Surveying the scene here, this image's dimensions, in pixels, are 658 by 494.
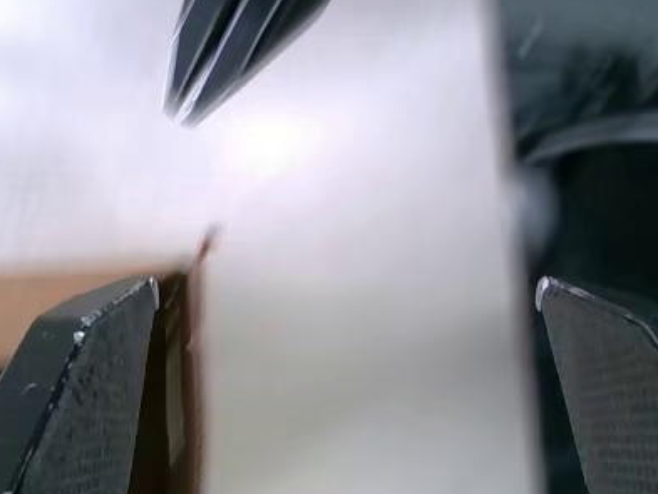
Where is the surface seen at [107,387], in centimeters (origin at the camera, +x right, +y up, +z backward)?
(-2.7, -1.7, -7.7)

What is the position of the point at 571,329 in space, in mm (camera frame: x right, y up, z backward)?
(34, -12, -97)

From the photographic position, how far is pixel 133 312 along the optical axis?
8.9 cm

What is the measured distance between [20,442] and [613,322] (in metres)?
0.07

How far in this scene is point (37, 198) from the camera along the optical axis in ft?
0.74

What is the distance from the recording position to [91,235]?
230 mm

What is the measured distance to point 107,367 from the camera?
0.08 m

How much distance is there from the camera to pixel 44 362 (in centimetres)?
6.7

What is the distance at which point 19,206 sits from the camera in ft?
0.73

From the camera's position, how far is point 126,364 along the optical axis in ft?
0.28

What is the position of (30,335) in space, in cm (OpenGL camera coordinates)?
(-3.4, -1.0, -7.2)

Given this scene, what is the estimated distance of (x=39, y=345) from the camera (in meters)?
0.07

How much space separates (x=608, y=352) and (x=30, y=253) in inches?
7.60

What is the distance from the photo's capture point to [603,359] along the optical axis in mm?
86
